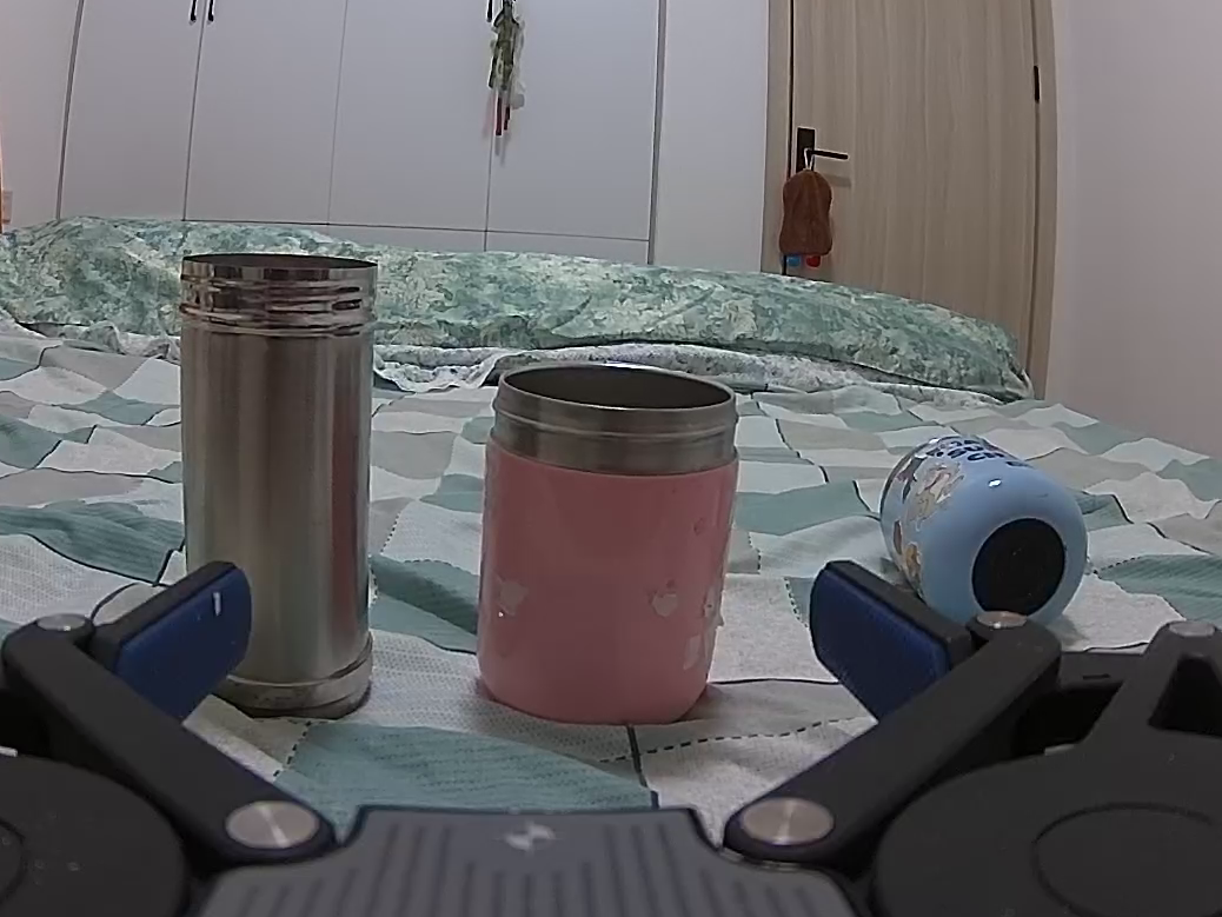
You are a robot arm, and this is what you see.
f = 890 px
The overall length of the pink cup works out to 4.6 inches.
The width across the pink cup works out to 3.0 inches.
Along the camera's viewing axis, the pink cup is 10.0 inches out.
